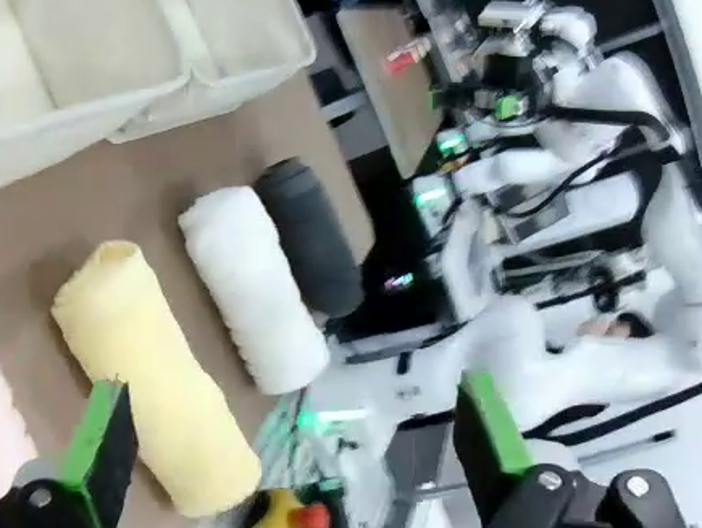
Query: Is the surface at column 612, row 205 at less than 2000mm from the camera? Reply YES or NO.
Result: NO.
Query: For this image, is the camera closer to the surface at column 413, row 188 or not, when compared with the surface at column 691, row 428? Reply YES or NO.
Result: YES.
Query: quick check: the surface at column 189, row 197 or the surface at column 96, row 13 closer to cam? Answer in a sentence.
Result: Checking the surface at column 189, row 197 against the surface at column 96, row 13, the one with less depth is the surface at column 96, row 13.
